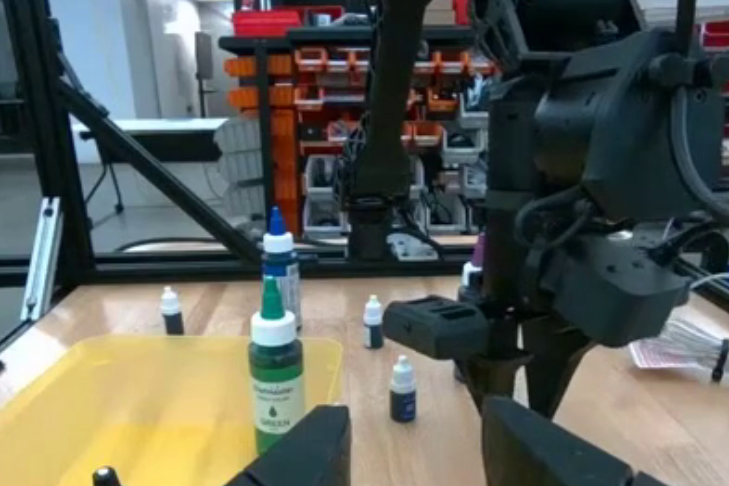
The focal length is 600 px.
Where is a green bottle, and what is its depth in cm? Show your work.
Position in the image: (275, 349)
Opposite edges: (249, 366), (303, 363)
Span in pixels = sqrt((303 - 249)**2 + (366 - 363)**2) = 54 px
True span ~ 3.3 cm
Depth = focal length * true span / span in pixels = 600 * 3.3 / 54 = 36.7 cm
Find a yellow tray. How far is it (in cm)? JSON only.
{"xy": [136, 407], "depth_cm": 43.5}
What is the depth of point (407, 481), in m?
0.371
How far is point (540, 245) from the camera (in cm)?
31.4
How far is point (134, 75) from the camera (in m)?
4.571
